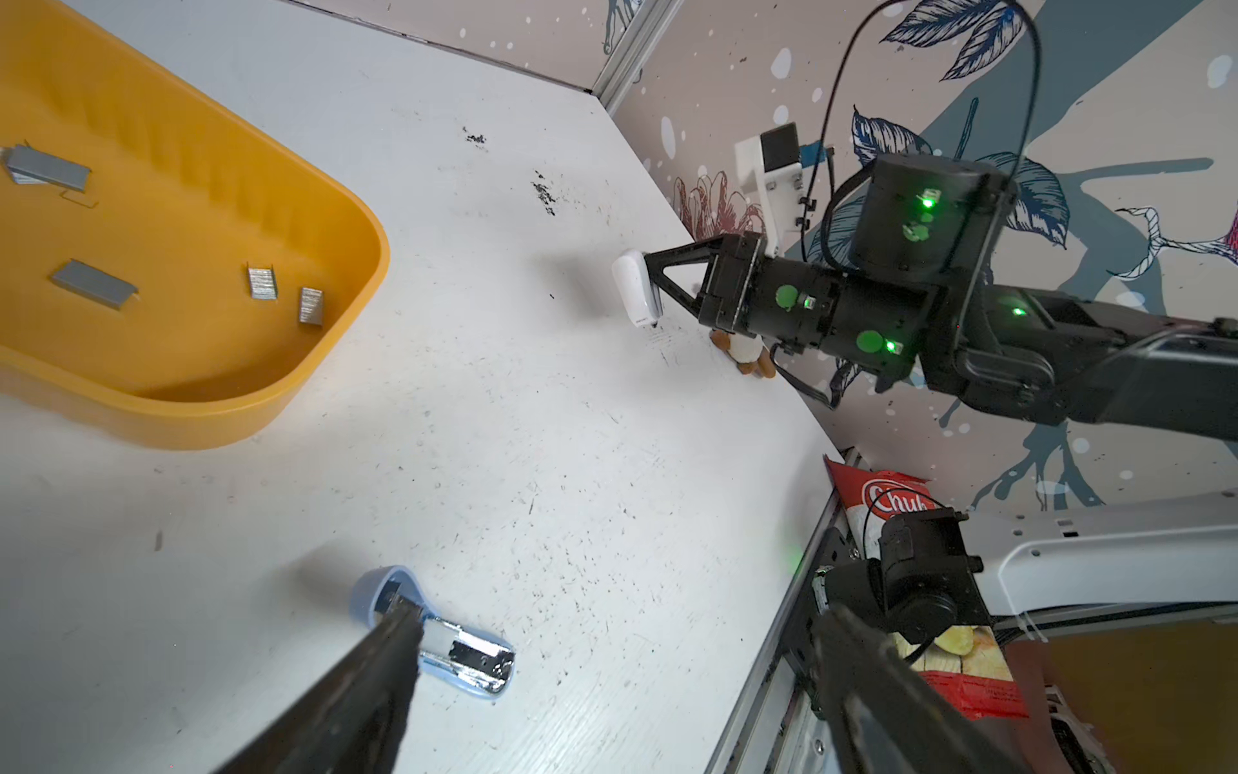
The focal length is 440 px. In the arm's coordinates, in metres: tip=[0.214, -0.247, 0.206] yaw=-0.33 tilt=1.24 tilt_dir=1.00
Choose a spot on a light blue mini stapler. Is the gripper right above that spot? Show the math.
Light blue mini stapler: at (461, 656)
Spot straight below the gripper: (382, 708)
Offset right in the image: about 0.030 m
Offset up in the image: about 0.022 m
Image right, in the arm's axes = (cos(yaw), sin(yaw)) = (cos(-0.33), sin(-0.33)) = (0.946, -0.324)
Image up, in the arm's axes = (-sin(yaw), cos(yaw)) = (0.324, 0.946)
Move = offset right * image right + offset up * image up = 0.030 * (0.946, -0.324) + 0.022 * (0.324, 0.946) = (0.036, 0.011) m
New position = tip + move = (0.214, -0.247) + (0.036, 0.011) = (0.250, -0.236) m
Length of the move = sqrt(0.036^2 + 0.011^2) = 0.038 m
Lined up (within 0.02 m)? 0.038 >= 0.02, so no
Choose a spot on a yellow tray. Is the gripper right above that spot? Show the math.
Yellow tray: at (200, 423)
Spot straight below the gripper: (382, 708)
Offset right in the image: about -0.114 m
Offset up in the image: about 0.086 m
Image right, in the arm's axes = (cos(yaw), sin(yaw)) = (cos(-0.33), sin(-0.33)) = (0.946, -0.324)
Image up, in the arm's axes = (-sin(yaw), cos(yaw)) = (0.324, 0.946)
Move = offset right * image right + offset up * image up = -0.114 * (0.946, -0.324) + 0.086 * (0.324, 0.946) = (-0.080, 0.118) m
New position = tip + move = (0.214, -0.247) + (-0.080, 0.118) = (0.134, -0.129) m
Length of the move = sqrt((-0.080)^2 + 0.118^2) = 0.143 m
Lined up (within 0.02 m)? 0.143 >= 0.02, so no
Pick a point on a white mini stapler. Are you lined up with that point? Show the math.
White mini stapler: at (632, 287)
Spot straight below the gripper: (382, 708)
Offset right in the image: about 0.088 m
Offset up in the image: about 0.263 m
Image right, in the arm's axes = (cos(yaw), sin(yaw)) = (cos(-0.33), sin(-0.33)) = (0.946, -0.324)
Image up, in the arm's axes = (-sin(yaw), cos(yaw)) = (0.324, 0.946)
Move = offset right * image right + offset up * image up = 0.088 * (0.946, -0.324) + 0.263 * (0.324, 0.946) = (0.168, 0.220) m
New position = tip + move = (0.214, -0.247) + (0.168, 0.220) = (0.382, -0.027) m
Length of the move = sqrt(0.168^2 + 0.220^2) = 0.277 m
Lined up (within 0.02 m)? 0.277 >= 0.02, so no
